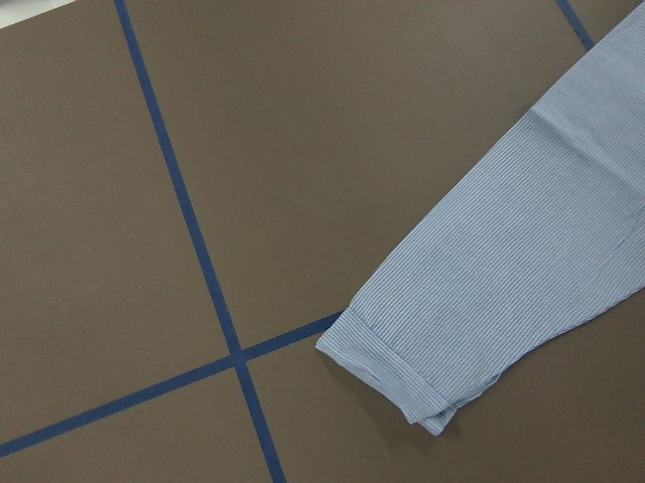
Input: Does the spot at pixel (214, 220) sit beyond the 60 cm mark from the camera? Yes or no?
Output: No
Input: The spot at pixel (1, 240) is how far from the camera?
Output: About 40.8 cm
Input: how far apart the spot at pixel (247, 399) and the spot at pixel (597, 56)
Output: About 41.5 cm
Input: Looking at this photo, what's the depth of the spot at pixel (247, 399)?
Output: About 36.7 cm
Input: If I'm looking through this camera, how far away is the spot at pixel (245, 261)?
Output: About 39.2 cm
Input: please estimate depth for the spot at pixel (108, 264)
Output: About 39.8 cm
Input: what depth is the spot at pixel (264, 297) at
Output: About 38.5 cm
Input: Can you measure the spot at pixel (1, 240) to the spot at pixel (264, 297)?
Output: About 23.9 cm
